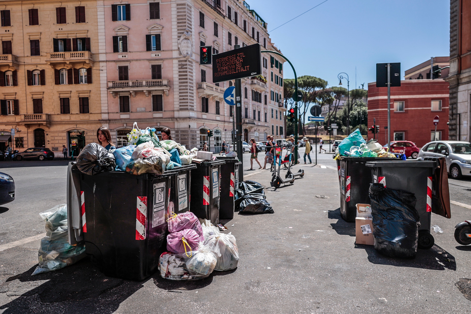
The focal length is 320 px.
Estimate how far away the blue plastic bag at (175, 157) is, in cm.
431.2
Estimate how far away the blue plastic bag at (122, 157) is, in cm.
352.1
